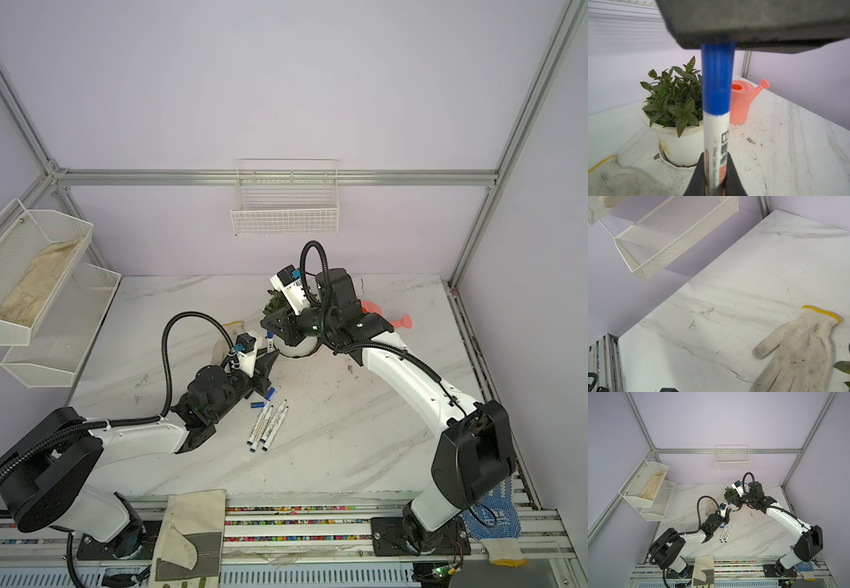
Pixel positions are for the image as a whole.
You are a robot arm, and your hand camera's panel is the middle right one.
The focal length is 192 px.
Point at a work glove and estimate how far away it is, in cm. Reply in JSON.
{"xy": [798, 367], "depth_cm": 35.4}
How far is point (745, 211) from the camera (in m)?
0.691
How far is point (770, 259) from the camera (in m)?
0.557
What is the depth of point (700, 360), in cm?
46.2
